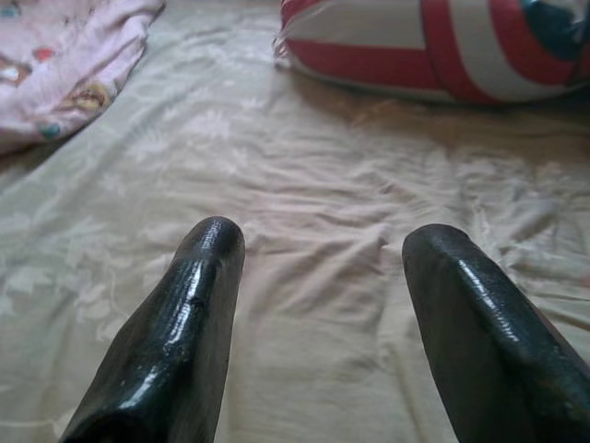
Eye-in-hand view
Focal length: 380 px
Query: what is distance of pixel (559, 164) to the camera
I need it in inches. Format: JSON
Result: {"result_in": 23.4}
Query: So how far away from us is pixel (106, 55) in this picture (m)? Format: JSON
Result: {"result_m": 0.687}
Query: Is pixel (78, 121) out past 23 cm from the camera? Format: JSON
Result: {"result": true}
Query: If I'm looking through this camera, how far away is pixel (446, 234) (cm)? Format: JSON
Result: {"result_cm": 9.2}
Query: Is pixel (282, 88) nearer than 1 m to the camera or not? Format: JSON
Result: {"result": true}
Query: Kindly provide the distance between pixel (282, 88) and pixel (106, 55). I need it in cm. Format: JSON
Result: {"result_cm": 33.0}
